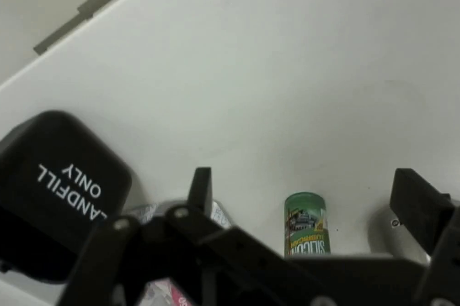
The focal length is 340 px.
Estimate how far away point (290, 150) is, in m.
0.472
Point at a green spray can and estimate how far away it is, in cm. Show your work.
Location: (305, 211)
Edges: (284, 224), (326, 222)
Span in the image = √((326 − 284)² + (224 − 222)²) = 42 px
Actual span ≈ 6.2 cm
Depth = focal length × actual span ÷ span in the image = 340 × 6.2 ÷ 42 = 50.2 cm
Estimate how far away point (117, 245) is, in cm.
9.7
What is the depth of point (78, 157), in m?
0.436
